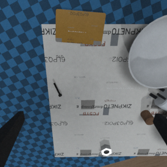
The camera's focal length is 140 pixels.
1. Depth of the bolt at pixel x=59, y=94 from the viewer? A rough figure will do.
About 12 inches
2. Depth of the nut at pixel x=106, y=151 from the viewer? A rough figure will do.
About 15 inches
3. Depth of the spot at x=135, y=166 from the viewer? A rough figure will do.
About 63 inches
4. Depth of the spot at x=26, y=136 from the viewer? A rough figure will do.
About 14 inches
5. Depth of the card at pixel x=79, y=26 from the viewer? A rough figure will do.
About 10 inches
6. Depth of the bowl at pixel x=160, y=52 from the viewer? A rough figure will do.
About 11 inches
